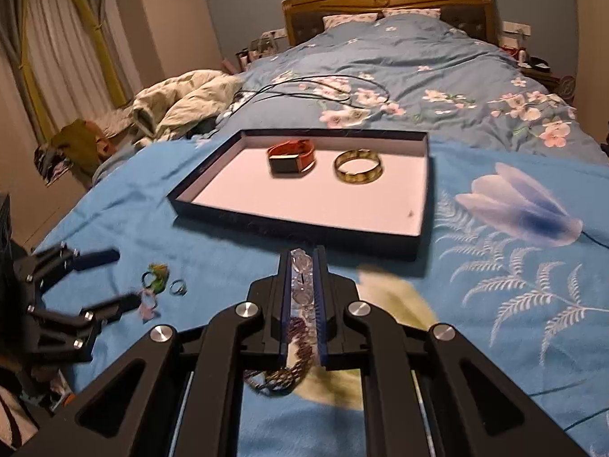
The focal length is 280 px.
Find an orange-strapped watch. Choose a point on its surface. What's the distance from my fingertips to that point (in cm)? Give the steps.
Where the fingertips would meet: pixel (302, 265), depth ~ 12.9 cm
Orange-strapped watch: pixel (292, 157), depth ~ 35.0 cm
Forward = object depth - fingertip depth = 35.0 - 12.9 = 22.1 cm
Right of the fingertips ~ -1.1 cm
Down from the fingertips ~ -7.8 cm
Straight-line distance = sqrt(forward**2 + right**2 + down**2) = sqrt(22.1**2 + (-1.1)**2 + (-7.8)**2) = 23.5 cm
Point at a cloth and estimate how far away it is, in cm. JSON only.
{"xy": [175, 104], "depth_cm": 91.8}
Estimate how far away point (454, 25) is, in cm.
157.4
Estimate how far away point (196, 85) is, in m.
1.027
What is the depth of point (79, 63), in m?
1.717
